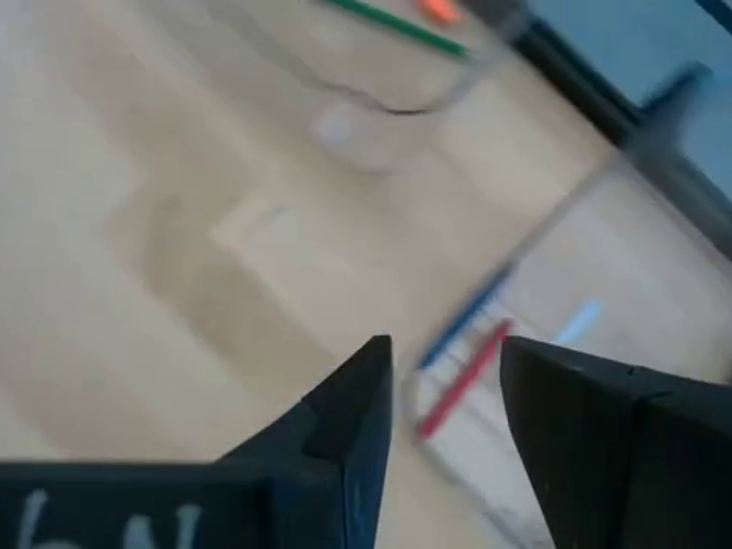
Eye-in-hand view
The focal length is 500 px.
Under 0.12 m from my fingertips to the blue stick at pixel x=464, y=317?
No.
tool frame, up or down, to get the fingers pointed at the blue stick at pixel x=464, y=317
Down.
